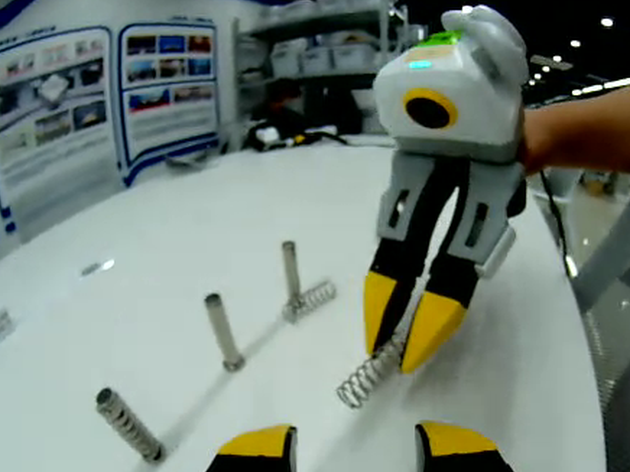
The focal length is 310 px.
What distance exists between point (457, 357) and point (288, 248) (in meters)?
0.150

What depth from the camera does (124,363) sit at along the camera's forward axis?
0.661 ft

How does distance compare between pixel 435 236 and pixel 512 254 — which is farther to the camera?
pixel 435 236

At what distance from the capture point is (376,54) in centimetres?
235.5

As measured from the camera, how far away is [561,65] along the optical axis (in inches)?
152.43

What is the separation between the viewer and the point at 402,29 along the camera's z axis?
2.300 m

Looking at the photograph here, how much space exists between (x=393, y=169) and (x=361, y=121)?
2.249 meters

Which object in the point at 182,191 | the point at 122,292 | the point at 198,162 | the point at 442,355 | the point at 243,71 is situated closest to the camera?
the point at 442,355

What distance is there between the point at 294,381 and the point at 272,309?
3.33 inches

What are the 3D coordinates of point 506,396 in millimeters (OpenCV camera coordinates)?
(121, 99, 147)

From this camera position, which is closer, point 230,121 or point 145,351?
point 145,351

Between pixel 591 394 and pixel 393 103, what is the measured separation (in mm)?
229

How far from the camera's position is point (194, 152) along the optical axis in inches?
95.22

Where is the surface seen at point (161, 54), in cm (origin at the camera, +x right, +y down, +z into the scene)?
(-121.4, -145.1, 186.2)

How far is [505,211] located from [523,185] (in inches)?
0.98

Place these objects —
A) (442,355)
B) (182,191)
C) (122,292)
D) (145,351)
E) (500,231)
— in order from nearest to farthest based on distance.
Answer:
(500,231) → (442,355) → (145,351) → (122,292) → (182,191)

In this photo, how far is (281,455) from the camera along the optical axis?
0.250ft

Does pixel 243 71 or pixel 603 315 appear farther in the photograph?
pixel 243 71

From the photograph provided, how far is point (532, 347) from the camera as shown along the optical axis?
0.179m

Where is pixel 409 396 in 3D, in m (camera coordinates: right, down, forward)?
(0.057, 0.097, 0.161)

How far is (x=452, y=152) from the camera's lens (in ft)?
0.518

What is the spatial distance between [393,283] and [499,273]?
0.193 meters

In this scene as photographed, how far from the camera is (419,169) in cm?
17.7
